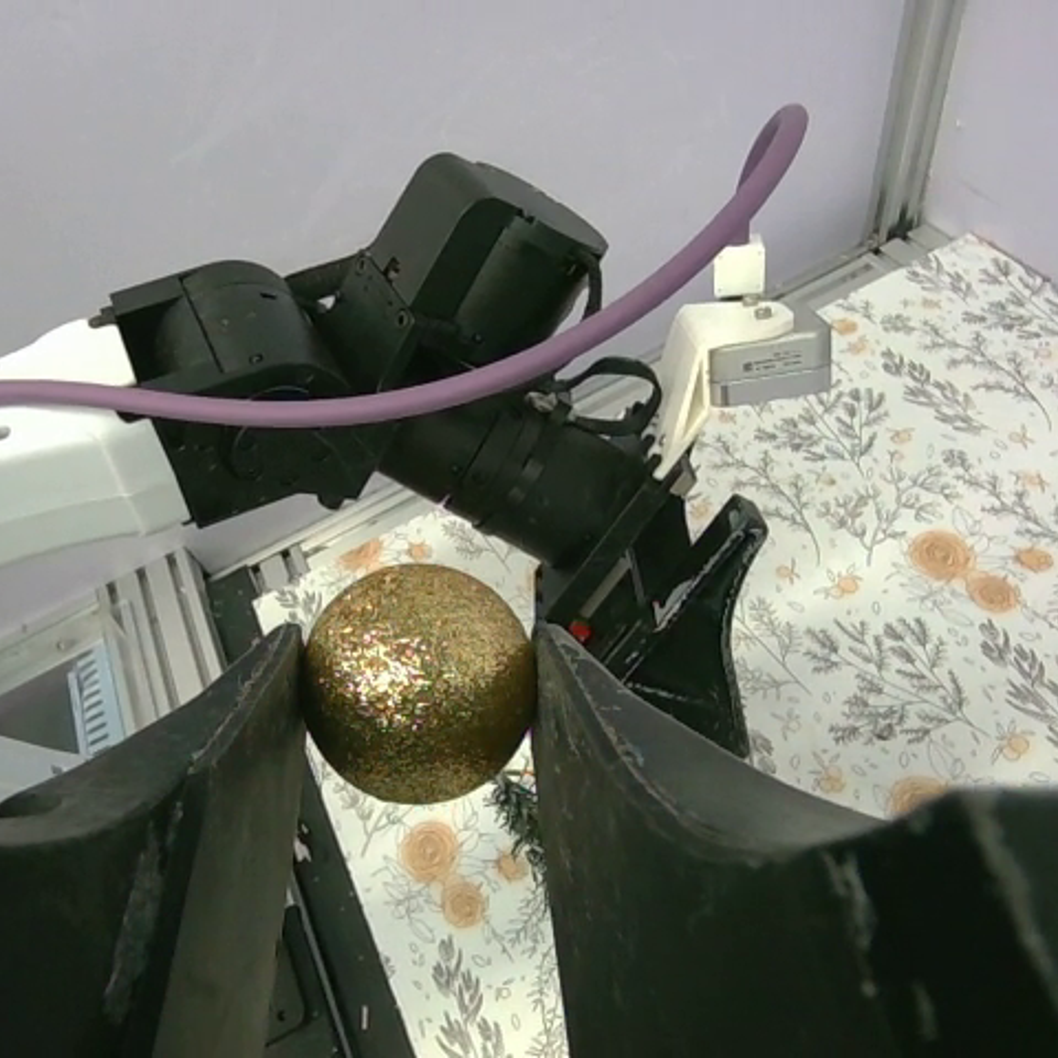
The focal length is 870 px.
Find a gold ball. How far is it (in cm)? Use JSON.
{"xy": [422, 666], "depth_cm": 12.2}
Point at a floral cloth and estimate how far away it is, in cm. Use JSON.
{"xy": [926, 629], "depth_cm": 56.6}
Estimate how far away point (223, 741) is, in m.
0.093
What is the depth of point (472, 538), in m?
0.702
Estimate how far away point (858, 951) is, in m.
0.038
